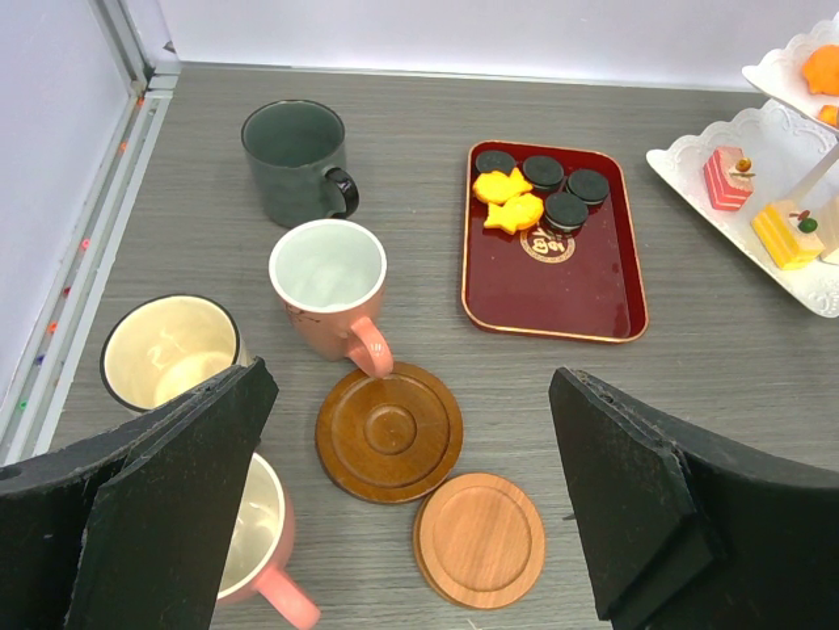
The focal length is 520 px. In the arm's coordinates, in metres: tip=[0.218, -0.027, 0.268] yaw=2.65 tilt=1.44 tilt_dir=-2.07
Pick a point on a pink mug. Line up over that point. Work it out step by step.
Pink mug: at (328, 265)
Where the gripper would land: (392, 536)
Gap right in the picture ≈ -0.056 m
Gap up in the picture ≈ 0.190 m
Picture right, in the arm's axes = (cos(yaw), sin(yaw)) = (cos(2.65), sin(2.65)) = (-0.882, 0.472)
Picture up, in the arm's axes = (-sin(yaw), cos(yaw)) = (-0.472, -0.882)
Move = gap right * picture right + gap up * picture up = -0.056 * (-0.882, 0.472) + 0.190 * (-0.472, -0.882) = (-0.040, -0.194) m
New position = tip + move = (0.218, -0.027) + (-0.040, -0.194) = (0.178, -0.221) m
Distance to move = sqrt((-0.040)^2 + (-0.194)^2) = 0.198 m
Lined up before moving (within 0.02 m)? 0.198 >= 0.02, so no
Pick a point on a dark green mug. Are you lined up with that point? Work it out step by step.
Dark green mug: at (292, 138)
Where the gripper would land: (392, 536)
Gap right in the picture ≈ -0.104 m
Gap up in the picture ≈ 0.344 m
Picture right, in the arm's axes = (cos(yaw), sin(yaw)) = (cos(2.65), sin(2.65)) = (-0.882, 0.472)
Picture up, in the arm's axes = (-sin(yaw), cos(yaw)) = (-0.472, -0.882)
Move = gap right * picture right + gap up * picture up = -0.104 * (-0.882, 0.472) + 0.344 * (-0.472, -0.882) = (-0.071, -0.352) m
New position = tip + move = (0.218, -0.027) + (-0.071, -0.352) = (0.147, -0.379) m
Distance to move = sqrt((-0.071)^2 + (-0.352)^2) = 0.359 m
Lined up (within 0.02 m)? 0.359 >= 0.02, so no
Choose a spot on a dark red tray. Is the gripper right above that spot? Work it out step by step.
Dark red tray: at (543, 282)
Where the gripper would land: (392, 536)
Gap right in the picture ≈ 0.137 m
Gap up in the picture ≈ 0.224 m
Picture right, in the arm's axes = (cos(yaw), sin(yaw)) = (cos(2.65), sin(2.65)) = (-0.882, 0.472)
Picture up, in the arm's axes = (-sin(yaw), cos(yaw)) = (-0.472, -0.882)
Move = gap right * picture right + gap up * picture up = 0.137 * (-0.882, 0.472) + 0.224 * (-0.472, -0.882) = (-0.227, -0.133) m
New position = tip + move = (0.218, -0.027) + (-0.227, -0.133) = (-0.009, -0.160) m
Distance to move = sqrt((-0.227)^2 + (-0.133)^2) = 0.263 m
Lined up (within 0.02 m)? 0.263 >= 0.02, so no
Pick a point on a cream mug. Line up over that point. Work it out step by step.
Cream mug: at (173, 341)
Where the gripper would land: (392, 536)
Gap right in the picture ≈ -0.165 m
Gap up in the picture ≈ 0.125 m
Picture right, in the arm's axes = (cos(yaw), sin(yaw)) = (cos(2.65), sin(2.65)) = (-0.882, 0.472)
Picture up, in the arm's axes = (-sin(yaw), cos(yaw)) = (-0.472, -0.882)
Move = gap right * picture right + gap up * picture up = -0.165 * (-0.882, 0.472) + 0.125 * (-0.472, -0.882) = (0.087, -0.188) m
New position = tip + move = (0.218, -0.027) + (0.087, -0.188) = (0.305, -0.215) m
Distance to move = sqrt(0.087^2 + (-0.188)^2) = 0.207 m
Lined up before moving (within 0.02 m)? 0.207 >= 0.02, so no
